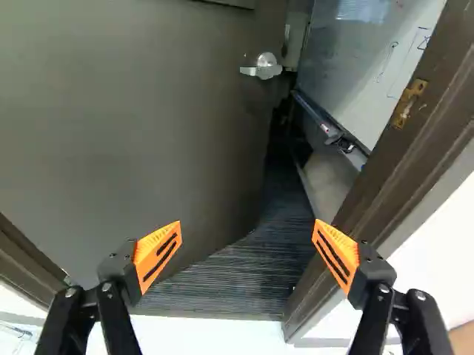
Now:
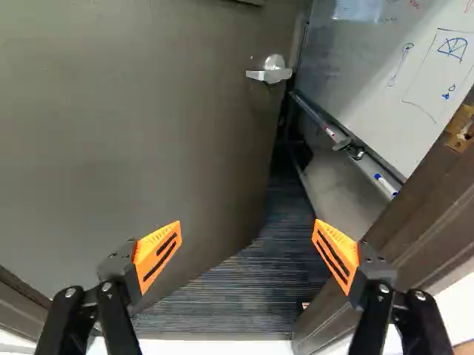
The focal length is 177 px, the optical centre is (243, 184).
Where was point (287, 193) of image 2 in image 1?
[286, 188]
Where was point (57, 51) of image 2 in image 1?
[79, 50]
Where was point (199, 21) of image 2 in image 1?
[197, 24]
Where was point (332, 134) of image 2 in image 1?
[326, 130]
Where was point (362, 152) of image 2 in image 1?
[352, 146]
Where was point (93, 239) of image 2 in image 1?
[104, 216]
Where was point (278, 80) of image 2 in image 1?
[270, 76]
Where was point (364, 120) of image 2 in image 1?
[356, 116]
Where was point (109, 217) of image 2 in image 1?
[118, 196]
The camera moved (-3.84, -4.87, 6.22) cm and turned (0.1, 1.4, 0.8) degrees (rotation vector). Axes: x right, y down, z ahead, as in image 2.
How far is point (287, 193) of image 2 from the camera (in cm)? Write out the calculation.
In image 1: (286, 188)
Lens distortion: small
Without the rotation = (286, 188) rotated by (-0.1, -1.4, -0.8) degrees = (282, 188)
Shift in x = 282 − 287 = -5 px, too small to triangulate
Estimated depth ≈ 163.0 cm
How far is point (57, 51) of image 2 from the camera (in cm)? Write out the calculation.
In image 1: (79, 50)
Lens distortion: too large to triangulate
Estimated depth ≈ 28.3 cm
